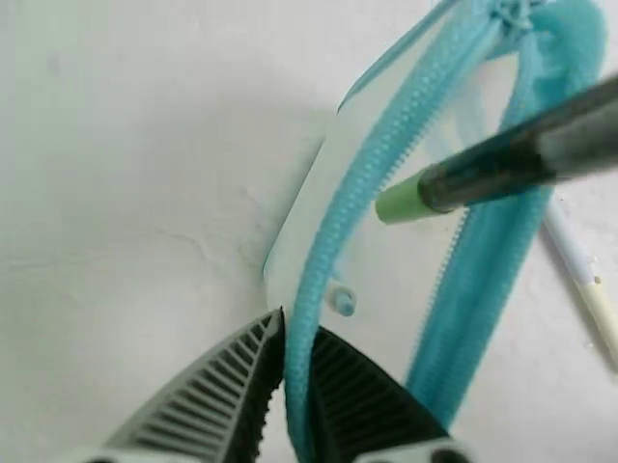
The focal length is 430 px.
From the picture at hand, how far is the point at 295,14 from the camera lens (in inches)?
12.64

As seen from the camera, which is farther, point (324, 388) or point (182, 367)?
point (182, 367)

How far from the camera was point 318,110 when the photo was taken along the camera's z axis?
310mm

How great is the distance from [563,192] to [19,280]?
15.01 inches

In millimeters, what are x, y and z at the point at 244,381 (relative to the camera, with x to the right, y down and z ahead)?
(-15, 35, 102)

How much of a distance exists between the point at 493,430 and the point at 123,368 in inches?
9.81

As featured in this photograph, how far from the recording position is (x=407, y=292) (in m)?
0.296

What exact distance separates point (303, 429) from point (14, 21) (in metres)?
0.396

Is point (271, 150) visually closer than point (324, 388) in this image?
No

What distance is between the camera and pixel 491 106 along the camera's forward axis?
268 millimetres

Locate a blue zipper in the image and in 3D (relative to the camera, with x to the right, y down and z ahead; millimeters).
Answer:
(363, 183), at (13, -11, 103)

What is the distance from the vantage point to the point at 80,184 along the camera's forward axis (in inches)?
12.53

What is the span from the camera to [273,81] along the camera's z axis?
1.035 ft

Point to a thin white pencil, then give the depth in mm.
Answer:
(584, 285), 284 mm

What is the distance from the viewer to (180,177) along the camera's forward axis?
1.028 ft

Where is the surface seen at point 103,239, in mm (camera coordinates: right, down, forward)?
(-146, 5, 312)

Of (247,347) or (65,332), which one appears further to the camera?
(65,332)

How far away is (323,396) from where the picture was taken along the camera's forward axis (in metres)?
0.101

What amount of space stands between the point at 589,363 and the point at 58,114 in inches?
16.10
